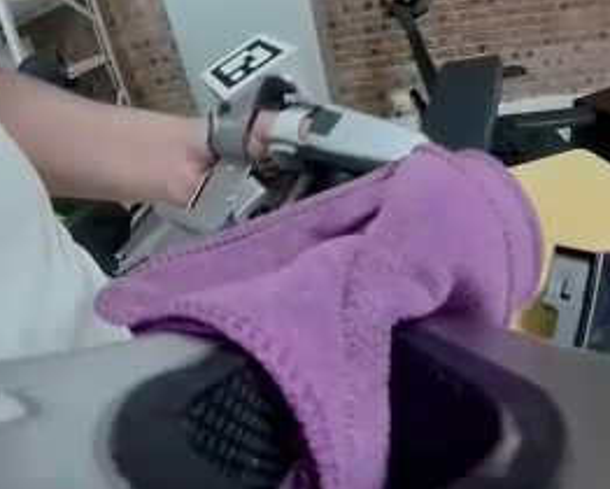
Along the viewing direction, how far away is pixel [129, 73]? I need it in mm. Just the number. 1802
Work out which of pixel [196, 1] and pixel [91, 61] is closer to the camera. pixel [196, 1]
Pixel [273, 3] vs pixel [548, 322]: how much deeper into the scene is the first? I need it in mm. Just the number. 629
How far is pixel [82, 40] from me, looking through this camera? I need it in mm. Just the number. 1661
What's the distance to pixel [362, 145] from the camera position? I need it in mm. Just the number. 193
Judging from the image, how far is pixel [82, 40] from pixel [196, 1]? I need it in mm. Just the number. 1233
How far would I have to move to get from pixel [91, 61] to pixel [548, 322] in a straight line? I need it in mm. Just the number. 2170
